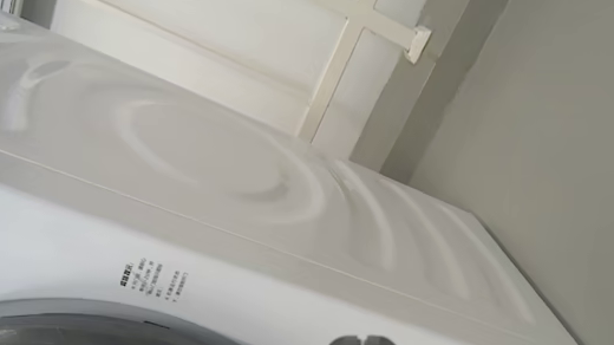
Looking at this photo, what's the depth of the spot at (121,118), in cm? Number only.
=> 65.2
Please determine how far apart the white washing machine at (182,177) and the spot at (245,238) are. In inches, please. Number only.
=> 4.0
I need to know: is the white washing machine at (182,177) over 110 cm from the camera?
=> no
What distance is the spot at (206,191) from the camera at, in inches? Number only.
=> 22.5
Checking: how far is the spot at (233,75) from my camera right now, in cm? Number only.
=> 147.1
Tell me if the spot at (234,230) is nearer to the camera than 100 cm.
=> yes
